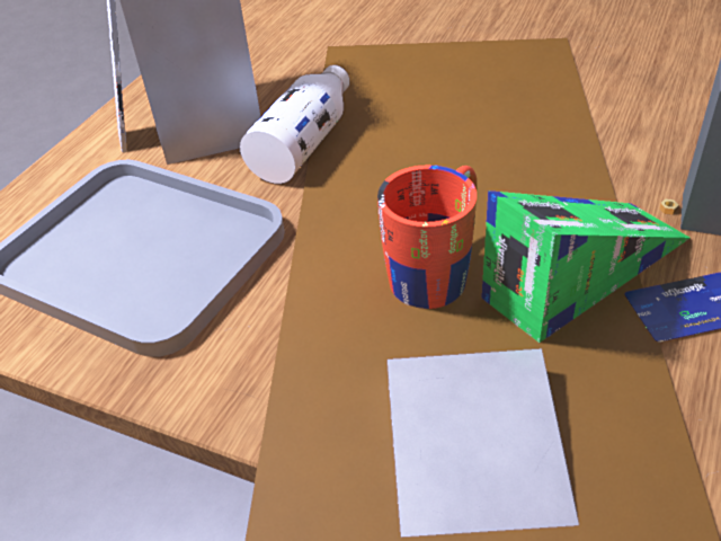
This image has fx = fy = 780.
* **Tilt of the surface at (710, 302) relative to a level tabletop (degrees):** 0
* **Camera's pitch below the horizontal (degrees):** 43
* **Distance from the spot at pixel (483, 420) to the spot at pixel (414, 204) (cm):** 18.9
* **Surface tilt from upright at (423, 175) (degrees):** 1
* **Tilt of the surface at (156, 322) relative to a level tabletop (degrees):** 0
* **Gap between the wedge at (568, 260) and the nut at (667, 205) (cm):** 1.2
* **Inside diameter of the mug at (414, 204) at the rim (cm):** 6.5
